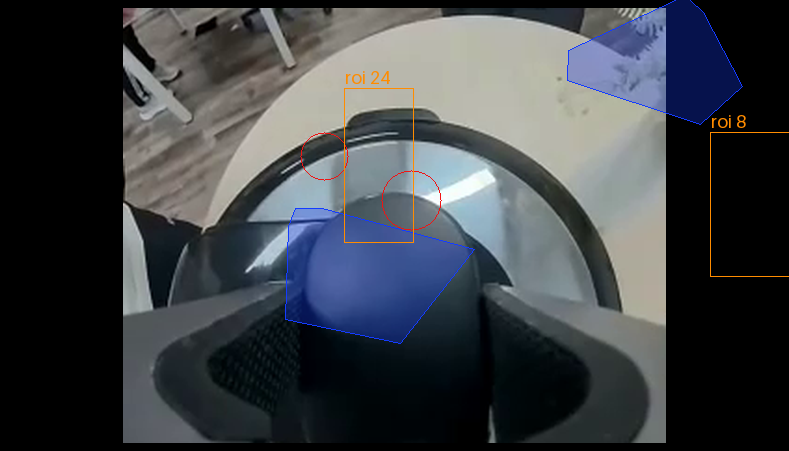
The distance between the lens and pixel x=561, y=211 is 5.4 inches.
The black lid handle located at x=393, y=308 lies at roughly 4.0 inches from the camera.
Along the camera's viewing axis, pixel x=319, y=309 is 4.1 inches out.
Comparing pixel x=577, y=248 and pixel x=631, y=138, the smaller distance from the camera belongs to pixel x=577, y=248.
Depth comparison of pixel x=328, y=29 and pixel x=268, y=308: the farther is pixel x=328, y=29.
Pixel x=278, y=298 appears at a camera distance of 4.0 inches.
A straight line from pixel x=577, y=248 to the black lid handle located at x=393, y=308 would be 4.1 inches long.
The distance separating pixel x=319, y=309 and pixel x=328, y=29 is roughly 75.4 inches.
